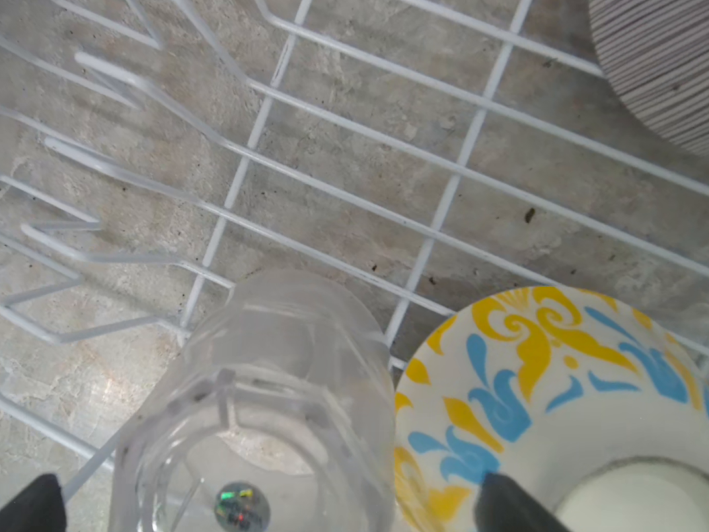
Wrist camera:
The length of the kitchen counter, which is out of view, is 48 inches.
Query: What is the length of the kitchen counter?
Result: The kitchen counter is 48 inches long.
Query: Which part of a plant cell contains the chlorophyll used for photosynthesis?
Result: Chlorophyll is found in the chloroplasts.
Query: Of the upturned yellow-blue bowl at [563, 398] and pixel [380, 187], which one is farther from the camera?
Result: pixel [380, 187]
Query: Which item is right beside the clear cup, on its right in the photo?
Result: The upturned white bowl with a yellow and blue pattern is next to the clear cup.
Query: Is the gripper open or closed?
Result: The gripper is open, with its two dark fingertips apart.
Query: Taking 32 centimeters as the threshold, is pixel [44, 61] beyond it from the camera? (yes/no)
Result: No
Query: Length of the straight line joining the upturned yellow-blue bowl at [563, 398] and pixel [380, 187]? Use centimetres. Number only.
Result: 10.6
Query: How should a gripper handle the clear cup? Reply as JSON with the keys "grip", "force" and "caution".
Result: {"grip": "hold it by opposite sides of its wall", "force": "gentle", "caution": "lift it straight up slowly so it doesn't slip or knock its neighbours"}
Query: What's the z-distance of pixel [466, 523] from the camera? Use centimetres. Number only.
Result: 15.3
